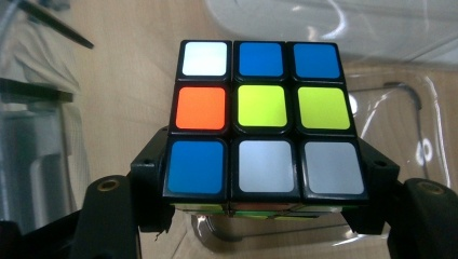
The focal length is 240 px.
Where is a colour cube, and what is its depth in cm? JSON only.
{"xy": [263, 159], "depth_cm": 7.3}
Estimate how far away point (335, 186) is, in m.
0.069
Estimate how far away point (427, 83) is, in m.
0.179
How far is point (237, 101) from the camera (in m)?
0.081
